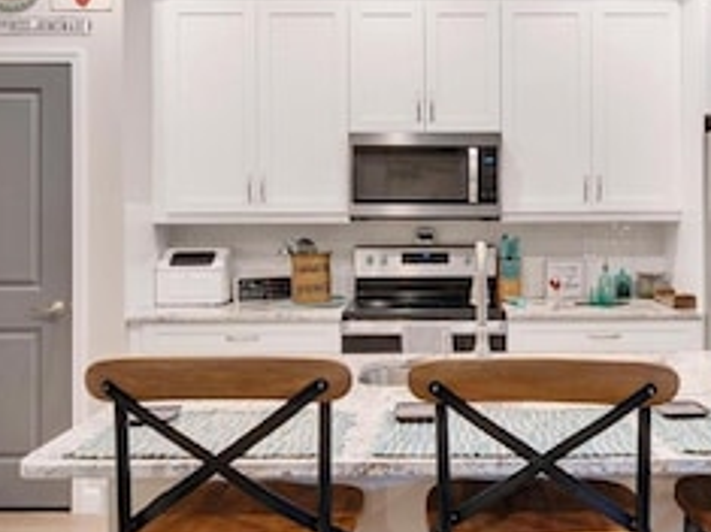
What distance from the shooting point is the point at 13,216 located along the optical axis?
4.16 meters

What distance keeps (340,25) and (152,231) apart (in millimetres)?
1358

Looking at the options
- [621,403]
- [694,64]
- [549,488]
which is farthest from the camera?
[694,64]

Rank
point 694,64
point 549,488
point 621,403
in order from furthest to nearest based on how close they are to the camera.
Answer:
point 694,64, point 549,488, point 621,403

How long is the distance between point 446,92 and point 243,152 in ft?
3.38

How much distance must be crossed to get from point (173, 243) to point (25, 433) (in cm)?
113

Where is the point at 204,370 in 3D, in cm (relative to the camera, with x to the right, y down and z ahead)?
(-25, 18, 158)

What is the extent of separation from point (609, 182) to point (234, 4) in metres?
2.03

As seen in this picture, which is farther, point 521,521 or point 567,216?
point 567,216

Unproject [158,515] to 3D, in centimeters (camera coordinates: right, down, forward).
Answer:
(-35, 46, 172)

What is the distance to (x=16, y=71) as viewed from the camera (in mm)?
4117

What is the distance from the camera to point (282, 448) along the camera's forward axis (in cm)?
183

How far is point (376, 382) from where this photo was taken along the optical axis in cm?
242

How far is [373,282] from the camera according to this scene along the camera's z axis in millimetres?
4377

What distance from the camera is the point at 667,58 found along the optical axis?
416 cm

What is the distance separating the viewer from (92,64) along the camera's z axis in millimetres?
4079

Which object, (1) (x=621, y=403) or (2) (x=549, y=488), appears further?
(2) (x=549, y=488)

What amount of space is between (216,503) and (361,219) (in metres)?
2.54

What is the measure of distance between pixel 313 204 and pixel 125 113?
3.11 feet

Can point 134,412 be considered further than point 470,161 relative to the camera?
No

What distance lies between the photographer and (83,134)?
410cm

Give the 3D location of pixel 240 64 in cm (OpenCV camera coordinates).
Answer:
(-53, -98, 434)

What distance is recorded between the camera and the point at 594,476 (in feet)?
6.19
